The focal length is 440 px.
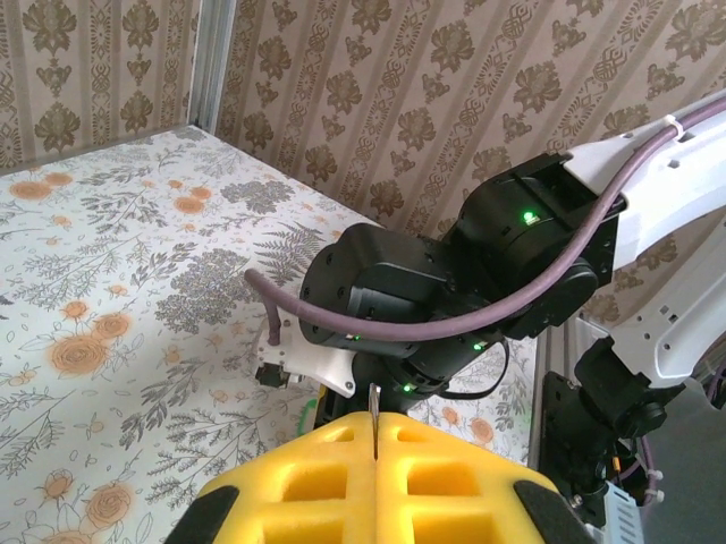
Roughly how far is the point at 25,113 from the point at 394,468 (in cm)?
70.8

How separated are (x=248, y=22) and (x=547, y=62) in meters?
0.502

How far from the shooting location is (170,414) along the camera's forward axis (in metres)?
0.382

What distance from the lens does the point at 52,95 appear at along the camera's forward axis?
586 millimetres

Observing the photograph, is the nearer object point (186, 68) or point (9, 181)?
point (9, 181)

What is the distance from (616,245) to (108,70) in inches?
28.18

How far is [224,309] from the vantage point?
495mm

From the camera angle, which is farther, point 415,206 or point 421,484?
point 415,206

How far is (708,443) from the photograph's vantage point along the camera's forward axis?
612 millimetres

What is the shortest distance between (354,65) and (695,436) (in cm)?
76.0

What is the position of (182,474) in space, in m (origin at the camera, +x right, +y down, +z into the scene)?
(-0.147, 0.160, 0.347)

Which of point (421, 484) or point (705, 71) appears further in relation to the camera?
point (705, 71)

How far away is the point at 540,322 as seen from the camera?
0.246 metres

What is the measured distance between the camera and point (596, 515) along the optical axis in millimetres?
448

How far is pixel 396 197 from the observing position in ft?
2.648

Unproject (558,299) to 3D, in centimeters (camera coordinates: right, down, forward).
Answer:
(10.1, 1.4, 23.2)

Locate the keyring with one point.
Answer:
(374,406)

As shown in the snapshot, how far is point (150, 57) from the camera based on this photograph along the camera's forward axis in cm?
70.3
